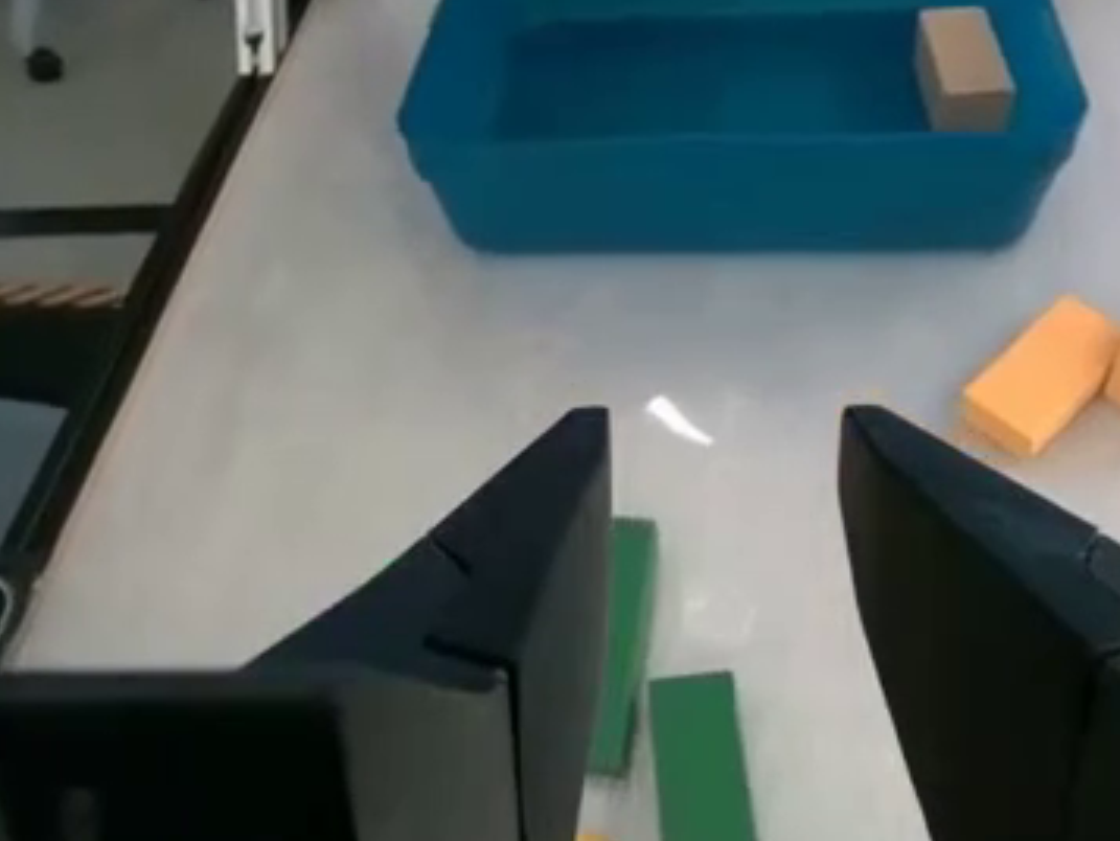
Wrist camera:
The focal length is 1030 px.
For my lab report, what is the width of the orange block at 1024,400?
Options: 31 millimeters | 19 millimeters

31 millimeters

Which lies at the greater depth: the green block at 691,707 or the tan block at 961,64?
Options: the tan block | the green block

the tan block

